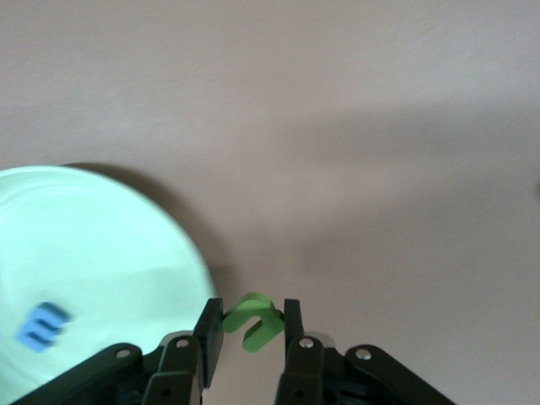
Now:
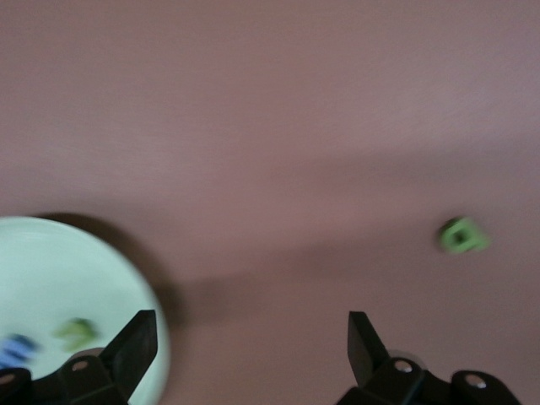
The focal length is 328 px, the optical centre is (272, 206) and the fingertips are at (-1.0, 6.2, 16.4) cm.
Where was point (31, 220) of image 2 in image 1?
[68, 171]
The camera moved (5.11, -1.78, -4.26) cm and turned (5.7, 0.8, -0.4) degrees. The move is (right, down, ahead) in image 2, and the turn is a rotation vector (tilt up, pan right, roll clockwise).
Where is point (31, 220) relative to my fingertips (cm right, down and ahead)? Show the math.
Same point in image 1: (68, 171)
Lens distortion: small
Corrected for the turn = (68, 171) rotated by (-5.7, -0.8, 0.4) degrees = (63, 202)
Parallax in x = 63 - 31 = 32 px
Pixels from centre = 63 - 272 = -209 px
Depth = (focal length · move right - pixels from centre · move ahead) / parallax = (328 · 5.11 - (-209) · (-4.26)) / 32 = (1676.08 - 890.34) / 32 = 785.74 / 32 = 24.6 cm
Right of the camera ≈ -18.3 cm
Down from the camera ≈ 1.1 cm
From the fingertips = (right, down, depth) - fingertips = (-18.3, 1.1, 24.6) - (-1.0, 6.2, 16.4) = (-17.3, -5.1, 8.2) cm
Between the fingers? no
